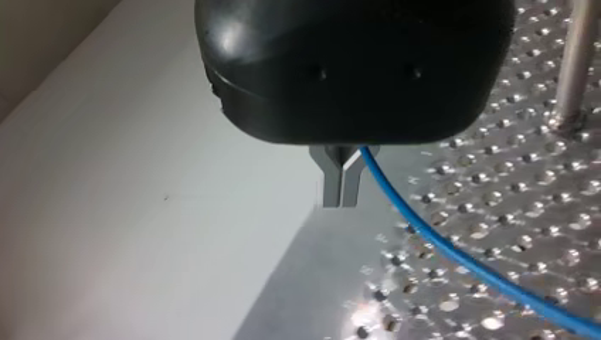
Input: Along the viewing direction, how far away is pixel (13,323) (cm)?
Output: 28.7 cm
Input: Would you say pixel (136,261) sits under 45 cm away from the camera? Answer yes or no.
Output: Yes
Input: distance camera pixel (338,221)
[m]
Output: 0.248 m
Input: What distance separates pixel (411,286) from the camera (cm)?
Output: 21.3 cm
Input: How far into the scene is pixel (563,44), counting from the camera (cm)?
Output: 26.9 cm
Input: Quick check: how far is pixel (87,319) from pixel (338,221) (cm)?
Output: 16.8 cm
